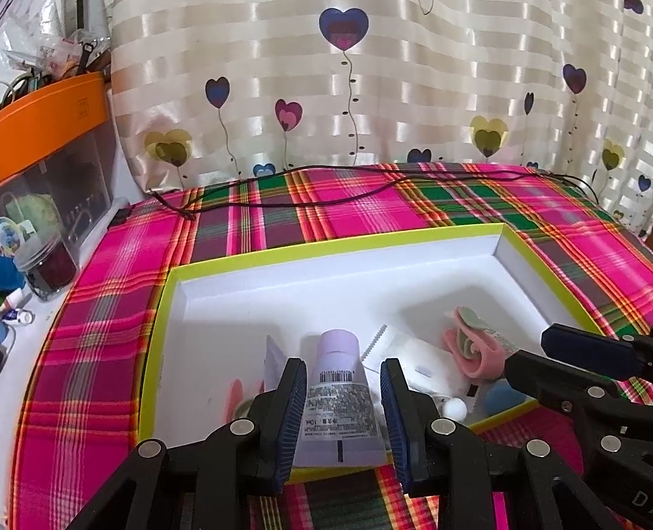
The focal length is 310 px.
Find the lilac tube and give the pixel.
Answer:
[341, 388]

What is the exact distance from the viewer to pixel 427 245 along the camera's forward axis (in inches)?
9.72

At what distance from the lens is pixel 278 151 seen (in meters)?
0.453

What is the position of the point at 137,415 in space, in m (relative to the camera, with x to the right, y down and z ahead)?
(-0.122, 0.093, 0.157)

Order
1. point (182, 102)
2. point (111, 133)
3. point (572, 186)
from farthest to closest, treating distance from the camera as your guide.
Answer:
point (572, 186), point (111, 133), point (182, 102)

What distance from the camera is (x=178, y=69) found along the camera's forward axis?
1.014 feet

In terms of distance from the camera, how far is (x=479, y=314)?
212mm

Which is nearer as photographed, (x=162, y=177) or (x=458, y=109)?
(x=162, y=177)

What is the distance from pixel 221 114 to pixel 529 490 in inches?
18.88

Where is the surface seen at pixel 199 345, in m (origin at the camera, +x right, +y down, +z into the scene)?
(-0.089, 0.054, 0.200)

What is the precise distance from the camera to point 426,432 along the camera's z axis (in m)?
0.074

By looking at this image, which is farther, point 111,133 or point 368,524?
point 111,133

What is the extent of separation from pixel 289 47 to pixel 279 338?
1.236ft

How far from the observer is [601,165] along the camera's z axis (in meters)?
0.494

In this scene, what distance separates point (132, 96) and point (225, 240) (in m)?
0.237

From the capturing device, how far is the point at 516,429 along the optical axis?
0.141 meters

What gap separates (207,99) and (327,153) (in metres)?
0.197

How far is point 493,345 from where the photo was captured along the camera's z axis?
15.8 cm
